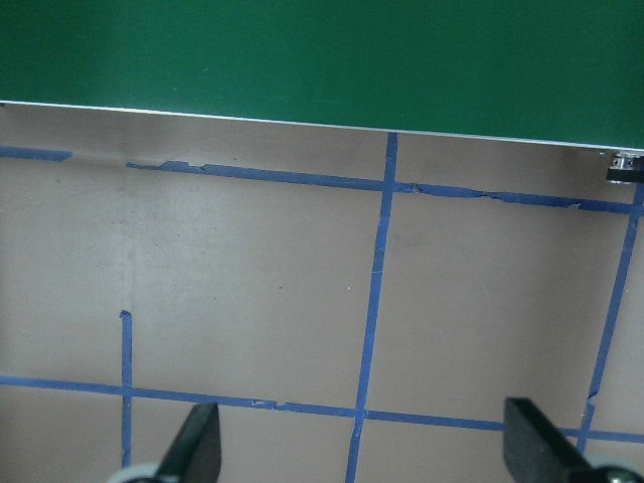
Q1. From the camera's point of view, which is nearer: the point at (x=465, y=257) or the point at (x=627, y=102)?
A1. point at (x=627, y=102)

Q2. What's the camera's distance to the point at (x=394, y=160) in meters?
A2. 0.438

Q3. What's the depth of the point at (x=336, y=186) in this frame in meters?
A3. 0.444

Q4. For this image, determine the depth of the point at (x=602, y=273). Give it in meters.
A4. 0.456

Q5. Give me the depth of the point at (x=109, y=420). Give it in meters.
A5. 0.495

Q6. If I'm looking through this camera, how far away is the point at (x=462, y=420) in meters?
A6. 0.488

Q7. Using depth, how far is the point at (x=602, y=273) from the point at (x=336, y=186) in meters?
A7. 0.275

